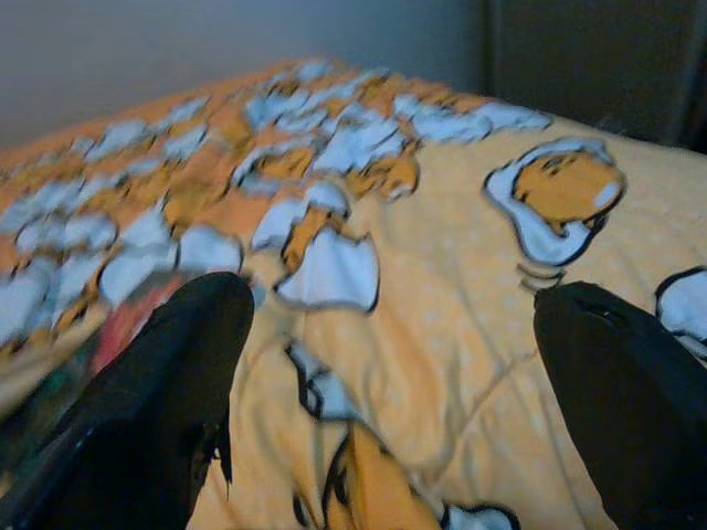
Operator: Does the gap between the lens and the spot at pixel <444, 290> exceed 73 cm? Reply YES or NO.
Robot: NO.
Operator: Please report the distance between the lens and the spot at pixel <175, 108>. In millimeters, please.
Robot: It's roughly 1072 mm from the lens.
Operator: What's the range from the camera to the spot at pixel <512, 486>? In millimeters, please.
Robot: 258 mm, roughly.
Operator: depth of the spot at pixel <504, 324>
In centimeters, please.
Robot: Somewhere near 32.9 cm.
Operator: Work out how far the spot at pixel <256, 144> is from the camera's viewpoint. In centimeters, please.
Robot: It's roughly 77.0 cm from the lens.
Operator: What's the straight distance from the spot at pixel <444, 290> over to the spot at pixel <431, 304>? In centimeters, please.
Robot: About 1.8 cm apart.
